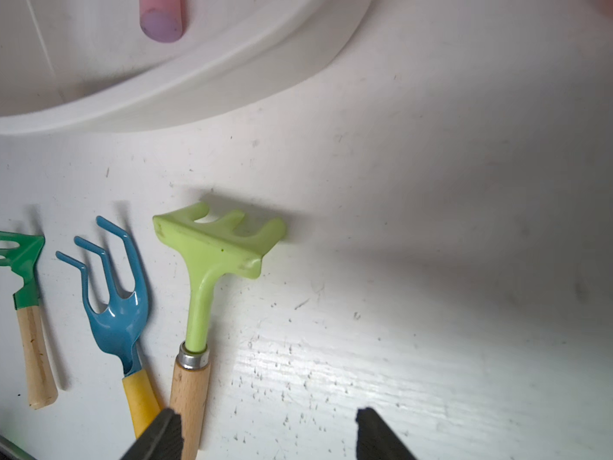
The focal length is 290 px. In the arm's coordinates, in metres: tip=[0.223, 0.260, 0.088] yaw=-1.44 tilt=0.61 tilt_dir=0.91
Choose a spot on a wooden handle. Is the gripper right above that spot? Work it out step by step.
Wooden handle: at (43, 393)
Where the gripper would land: (328, 345)
Offset right in the image ≈ -0.256 m
Offset up in the image ≈ -0.074 m
Image right, in the arm's axes = (cos(yaw), sin(yaw)) = (cos(-1.44), sin(-1.44)) = (0.130, -0.991)
Image up, in the arm's axes = (-sin(yaw), cos(yaw)) = (0.991, 0.130)
Move = offset right * image right + offset up * image up = -0.256 * (0.130, -0.991) + (-0.074) * (0.991, 0.130) = (-0.107, 0.244) m
Goal = tip + move = (0.223, 0.260) + (-0.107, 0.244) = (0.116, 0.504) m
Length of the move = sqrt((-0.107)^2 + 0.244^2) = 0.266 m
Lined up (within 0.02 m)? 0.266 >= 0.02, so no
